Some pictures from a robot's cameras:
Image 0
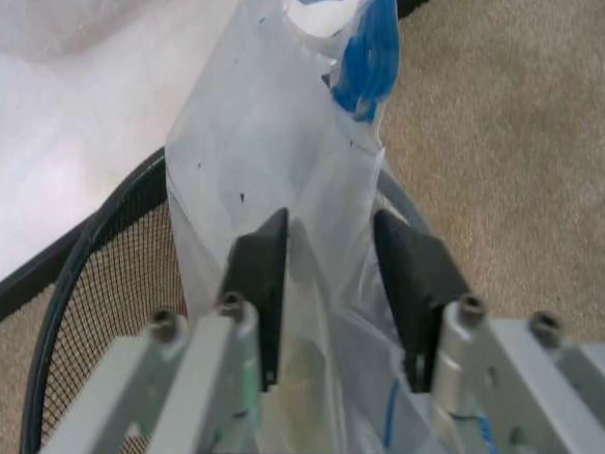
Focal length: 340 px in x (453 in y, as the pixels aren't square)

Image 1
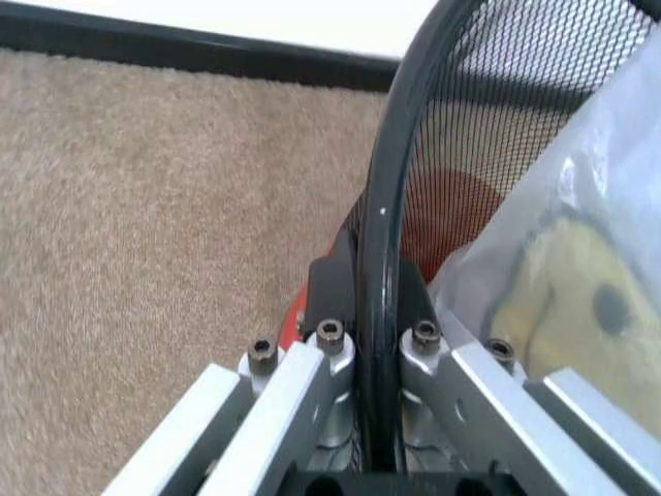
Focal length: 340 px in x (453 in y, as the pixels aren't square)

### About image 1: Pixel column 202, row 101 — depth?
Relative to the camera, pixel column 202, row 101 sits at a depth of 41 cm.

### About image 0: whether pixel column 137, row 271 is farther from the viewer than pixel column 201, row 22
Yes.

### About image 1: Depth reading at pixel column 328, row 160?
Seen from the camera, pixel column 328, row 160 lies at a depth of 45 cm.

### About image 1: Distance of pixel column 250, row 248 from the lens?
Pixel column 250, row 248 has a depth from the camera of 40 cm.

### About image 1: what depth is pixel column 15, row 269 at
The camera is separated from pixel column 15, row 269 by 33 cm.

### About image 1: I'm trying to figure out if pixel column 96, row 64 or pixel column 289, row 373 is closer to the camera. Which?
The nearer to the camera, of pixel column 96, row 64 and pixel column 289, row 373, is pixel column 289, row 373.

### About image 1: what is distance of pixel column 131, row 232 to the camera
Along the camera's viewing axis, pixel column 131, row 232 is 36 cm out.

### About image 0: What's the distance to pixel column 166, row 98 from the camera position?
The camera is separated from pixel column 166, row 98 by 39 cm.

